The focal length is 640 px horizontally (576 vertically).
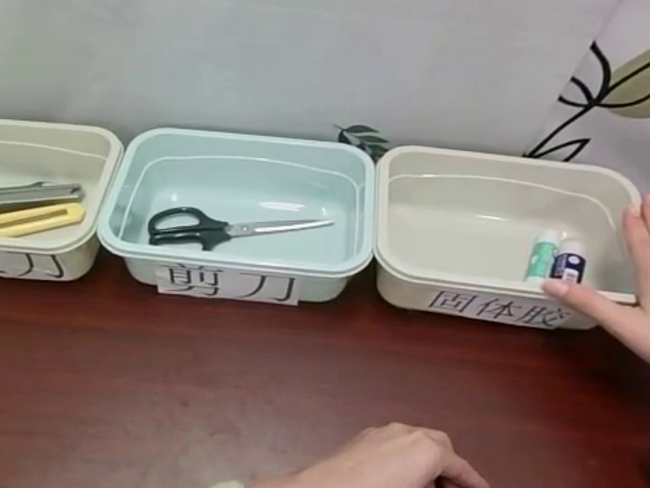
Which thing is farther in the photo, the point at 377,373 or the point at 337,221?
the point at 337,221

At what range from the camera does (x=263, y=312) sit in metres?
0.560

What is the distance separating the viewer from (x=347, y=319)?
1.848 feet

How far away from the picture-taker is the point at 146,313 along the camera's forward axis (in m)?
0.543

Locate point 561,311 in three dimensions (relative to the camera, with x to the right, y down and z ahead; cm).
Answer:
(19.1, 6.1, 54.5)

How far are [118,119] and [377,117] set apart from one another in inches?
9.65

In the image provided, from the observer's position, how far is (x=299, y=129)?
61.1cm

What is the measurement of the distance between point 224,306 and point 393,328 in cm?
14.9

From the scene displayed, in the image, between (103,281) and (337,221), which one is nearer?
(103,281)

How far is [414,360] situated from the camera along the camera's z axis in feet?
1.768

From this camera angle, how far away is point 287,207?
0.618 metres

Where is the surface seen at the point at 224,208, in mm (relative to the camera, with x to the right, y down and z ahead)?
(-98, -38, 614)

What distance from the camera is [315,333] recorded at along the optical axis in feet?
1.810

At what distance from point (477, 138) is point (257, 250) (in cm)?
23.3

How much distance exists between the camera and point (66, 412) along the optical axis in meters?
0.473

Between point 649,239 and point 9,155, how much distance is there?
22.72 inches

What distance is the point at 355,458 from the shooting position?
397 mm

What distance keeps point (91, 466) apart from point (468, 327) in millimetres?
332

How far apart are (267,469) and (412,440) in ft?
0.403

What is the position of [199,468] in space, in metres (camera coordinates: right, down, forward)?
(-0.093, 0.185, 0.460)

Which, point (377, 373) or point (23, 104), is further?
point (23, 104)
